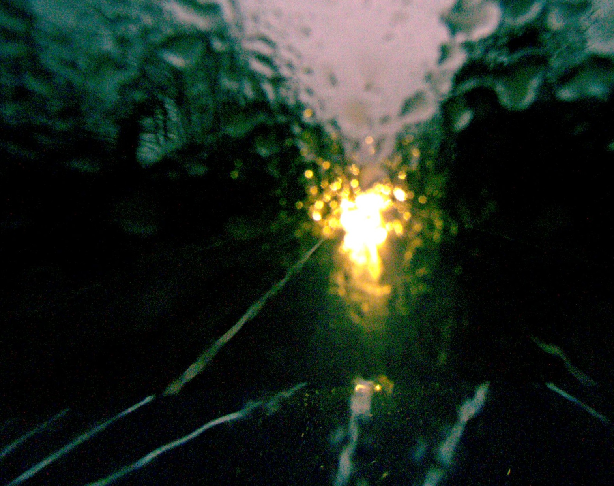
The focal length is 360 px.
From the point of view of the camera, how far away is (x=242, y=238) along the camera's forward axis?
1641 centimetres

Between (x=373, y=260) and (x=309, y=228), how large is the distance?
33.2ft

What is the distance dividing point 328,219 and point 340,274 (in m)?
19.0

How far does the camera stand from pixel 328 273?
318 inches

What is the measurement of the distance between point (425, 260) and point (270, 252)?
204 inches

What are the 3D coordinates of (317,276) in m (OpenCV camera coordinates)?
(0.24, 0.71, 7.84)

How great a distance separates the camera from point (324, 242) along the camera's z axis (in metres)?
13.5

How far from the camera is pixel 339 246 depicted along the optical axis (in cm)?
1205

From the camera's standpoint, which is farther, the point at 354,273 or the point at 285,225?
the point at 285,225

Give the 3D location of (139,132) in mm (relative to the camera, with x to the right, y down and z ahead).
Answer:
(-6658, -4431, 15231)

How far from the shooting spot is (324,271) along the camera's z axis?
27.2 feet

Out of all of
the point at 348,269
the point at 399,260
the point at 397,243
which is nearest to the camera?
the point at 348,269

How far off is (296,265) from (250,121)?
24.6 meters

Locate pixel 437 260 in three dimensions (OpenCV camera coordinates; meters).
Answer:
(3.21, 0.48, 8.66)

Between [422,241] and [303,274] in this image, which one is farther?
[422,241]

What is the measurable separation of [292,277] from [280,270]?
107 cm

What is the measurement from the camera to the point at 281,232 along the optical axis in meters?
17.9

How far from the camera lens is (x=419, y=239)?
12414mm

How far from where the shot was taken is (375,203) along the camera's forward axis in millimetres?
34189

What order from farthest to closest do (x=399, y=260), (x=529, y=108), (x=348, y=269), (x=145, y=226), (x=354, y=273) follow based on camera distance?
1. (x=529, y=108)
2. (x=145, y=226)
3. (x=399, y=260)
4. (x=348, y=269)
5. (x=354, y=273)

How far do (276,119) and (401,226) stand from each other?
22164 mm

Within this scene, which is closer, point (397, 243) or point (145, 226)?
point (397, 243)

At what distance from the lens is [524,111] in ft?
98.3
